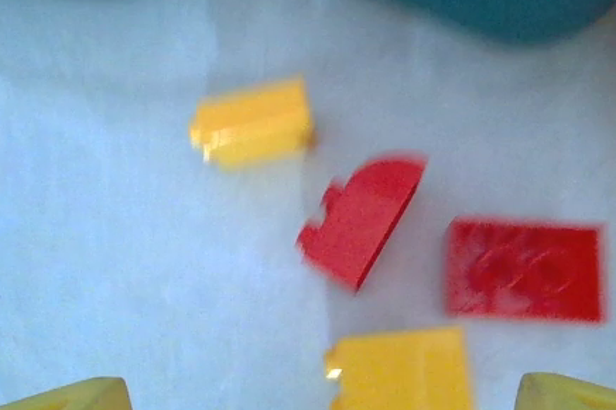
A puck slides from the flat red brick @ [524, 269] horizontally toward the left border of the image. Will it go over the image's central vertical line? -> yes
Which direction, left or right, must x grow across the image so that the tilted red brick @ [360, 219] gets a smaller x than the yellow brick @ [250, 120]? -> left
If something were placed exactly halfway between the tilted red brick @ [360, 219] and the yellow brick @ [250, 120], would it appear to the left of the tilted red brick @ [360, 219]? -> yes
